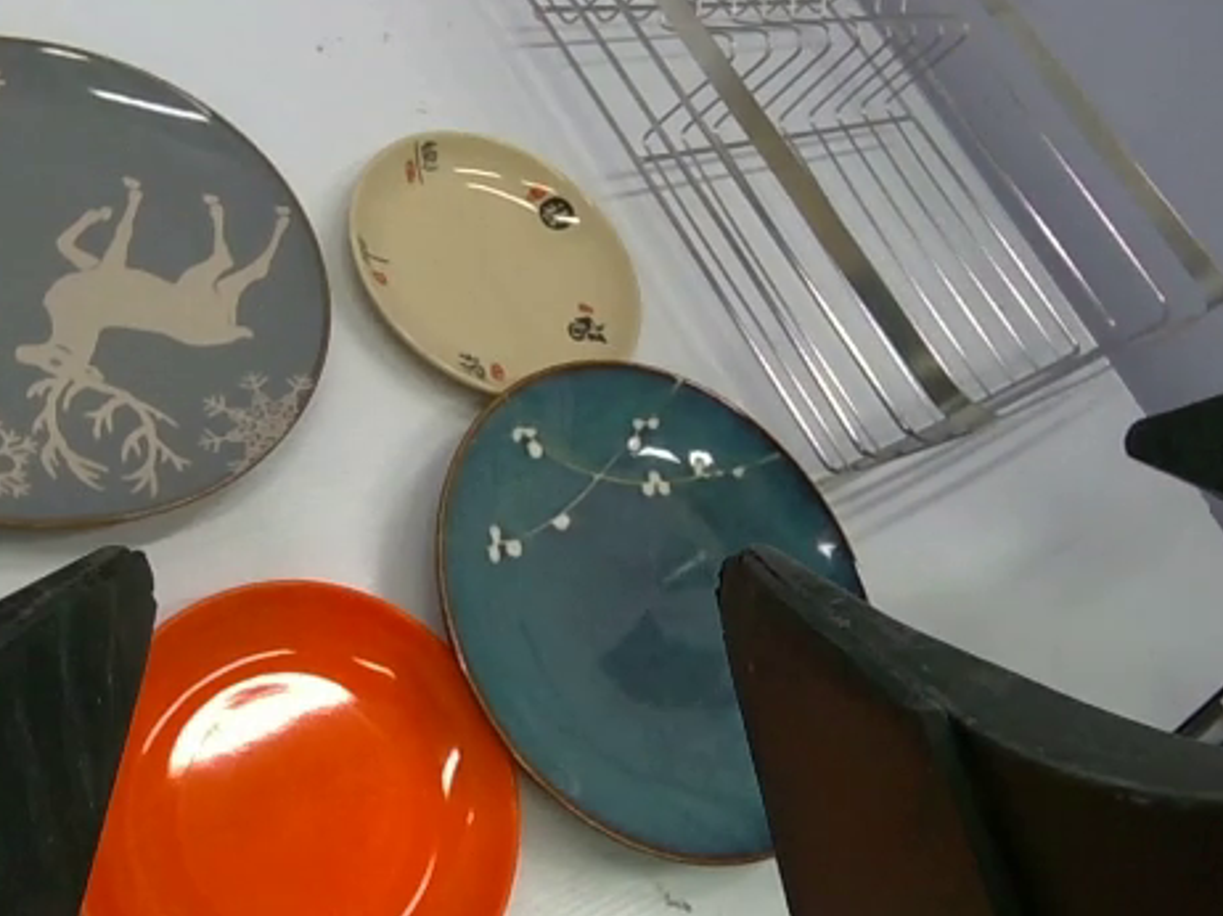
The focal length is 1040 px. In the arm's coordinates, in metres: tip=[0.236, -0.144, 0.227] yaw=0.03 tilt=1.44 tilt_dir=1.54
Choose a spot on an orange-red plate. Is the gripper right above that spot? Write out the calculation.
Orange-red plate: pixel (305, 867)
Going straight down, the gripper lands at: (169, 825)
Gap right in the image ≈ 0.046 m
Gap up in the image ≈ -0.008 m
Image right, in the arm's axes = (cos(yaw), sin(yaw)) = (cos(0.03), sin(0.03)) = (1.000, 0.030)
Image up, in the arm's axes = (-sin(yaw), cos(yaw)) = (-0.030, 1.000)
Move = gap right × image right + gap up × image up = 0.046 × (1.000, 0.030) + (-0.008) × (-0.030, 1.000) = (0.046, -0.007) m
Target = tip + move = (0.236, -0.144) + (0.046, -0.007) = (0.282, -0.151) m
Distance to move = √(0.046² + (-0.007)²) = 0.047 m
Lined up (within 0.02 m)? 0.047 ≥ 0.02, so no
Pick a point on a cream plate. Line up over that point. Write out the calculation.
Cream plate: pixel (488, 258)
Going straight down, the gripper lands at: (169, 825)
Gap right in the image ≈ 0.112 m
Gap up in the image ≈ 0.269 m
Image right, in the arm's axes = (cos(yaw), sin(yaw)) = (cos(0.03), sin(0.03)) = (1.000, 0.030)
Image up, in the arm's axes = (-sin(yaw), cos(yaw)) = (-0.030, 1.000)
Move = gap right × image right + gap up × image up = 0.112 × (1.000, 0.030) + 0.269 × (-0.030, 1.000) = (0.104, 0.272) m
Target = tip + move = (0.236, -0.144) + (0.104, 0.272) = (0.340, 0.128) m
Distance to move = √(0.104² + 0.272²) = 0.291 m
Lined up before the move (within 0.02 m)? 0.291 ≥ 0.02, so no
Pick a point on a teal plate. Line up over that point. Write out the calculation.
Teal plate: pixel (607, 483)
Going straight down, the gripper lands at: (169, 825)
Gap right in the image ≈ 0.168 m
Gap up in the image ≈ 0.157 m
Image right, in the arm's axes = (cos(yaw), sin(yaw)) = (cos(0.03), sin(0.03)) = (1.000, 0.030)
Image up, in the arm's axes = (-sin(yaw), cos(yaw)) = (-0.030, 1.000)
Move = gap right × image right + gap up × image up = 0.168 × (1.000, 0.030) + 0.157 × (-0.030, 1.000) = (0.163, 0.162) m
Target = tip + move = (0.236, -0.144) + (0.163, 0.162) = (0.399, 0.018) m
Distance to move = √(0.163² + 0.162²) = 0.230 m
Lined up before the move (within 0.02 m)? 0.230 ≥ 0.02, so no
